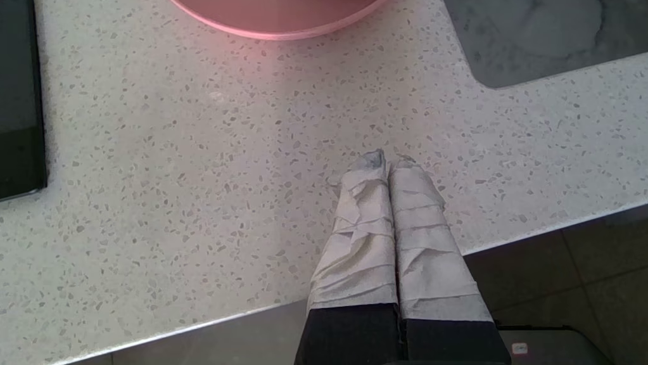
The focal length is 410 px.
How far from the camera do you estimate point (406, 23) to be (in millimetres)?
292

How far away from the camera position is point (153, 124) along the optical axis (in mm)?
284

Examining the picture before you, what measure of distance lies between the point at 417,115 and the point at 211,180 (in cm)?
14.2

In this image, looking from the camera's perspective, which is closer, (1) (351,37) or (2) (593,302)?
(1) (351,37)

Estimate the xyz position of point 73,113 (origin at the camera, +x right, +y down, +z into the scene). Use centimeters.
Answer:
(-17.2, -4.8, 29.1)

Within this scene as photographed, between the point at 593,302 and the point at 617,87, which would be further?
the point at 593,302

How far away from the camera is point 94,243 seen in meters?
0.26

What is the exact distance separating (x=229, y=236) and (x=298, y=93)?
0.349ft

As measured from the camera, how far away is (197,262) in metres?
0.26

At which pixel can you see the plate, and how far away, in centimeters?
(241,3), 29.8 centimeters

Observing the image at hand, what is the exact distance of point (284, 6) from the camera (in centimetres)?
29.8

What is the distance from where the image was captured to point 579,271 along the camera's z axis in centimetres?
106.4

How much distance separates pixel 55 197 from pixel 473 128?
27.8cm

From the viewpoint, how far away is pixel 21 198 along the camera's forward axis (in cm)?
27.5

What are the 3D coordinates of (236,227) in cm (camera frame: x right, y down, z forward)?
(-5.4, 2.8, 26.1)

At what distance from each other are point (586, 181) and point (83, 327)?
1.067ft

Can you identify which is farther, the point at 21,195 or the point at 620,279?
the point at 620,279

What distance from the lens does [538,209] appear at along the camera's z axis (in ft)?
0.82
